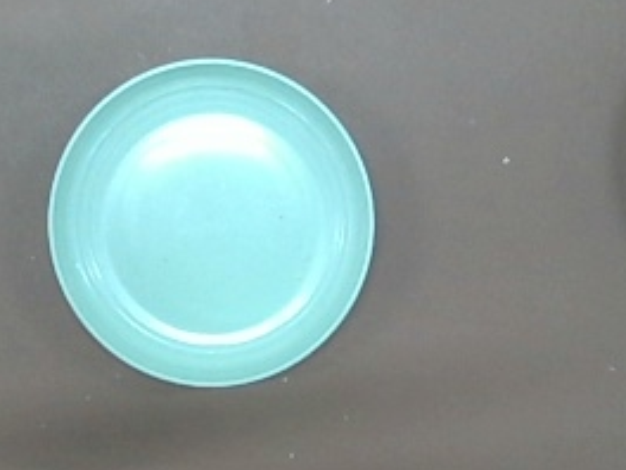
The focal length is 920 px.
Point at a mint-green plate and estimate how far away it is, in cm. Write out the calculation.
Location: (212, 195)
Edges: (48, 223), (373, 223)
Size in pixels = 373 - 48 = 325 px
Real size: about 19.8 cm
Depth = focal length * real size / size in pixels = 920 * 19.8 / 325 = 56.0 cm
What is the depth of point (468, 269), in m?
0.591
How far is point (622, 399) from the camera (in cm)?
60.7
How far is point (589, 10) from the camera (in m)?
0.563
